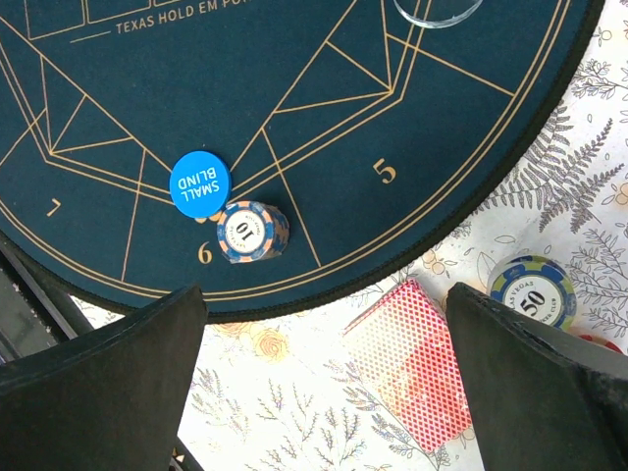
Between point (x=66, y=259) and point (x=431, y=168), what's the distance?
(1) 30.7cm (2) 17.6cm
1

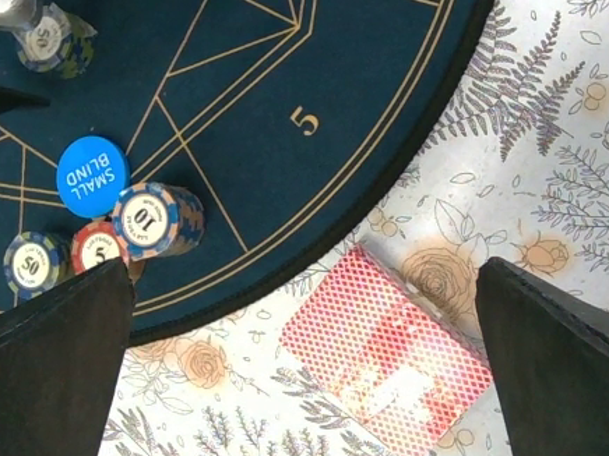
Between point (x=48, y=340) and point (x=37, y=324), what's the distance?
0.4cm

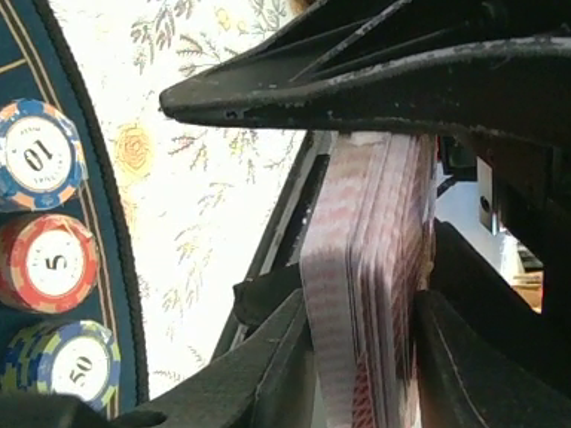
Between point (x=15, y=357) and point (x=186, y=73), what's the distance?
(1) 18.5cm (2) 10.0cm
1

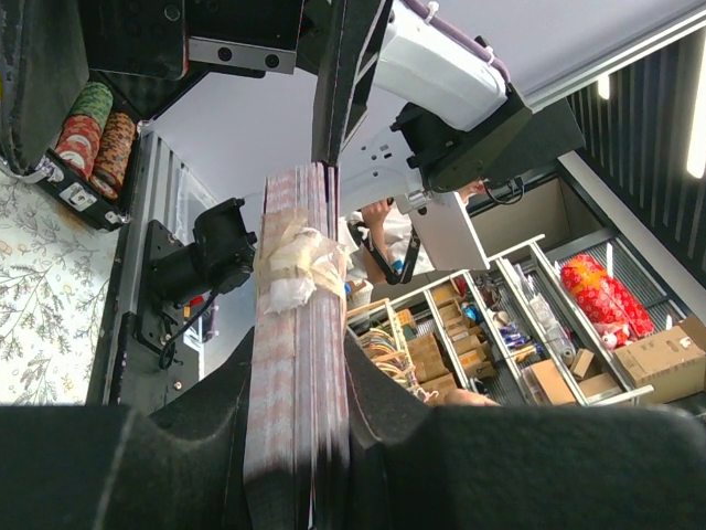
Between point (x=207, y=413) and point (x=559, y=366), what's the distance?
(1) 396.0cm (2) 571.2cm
1

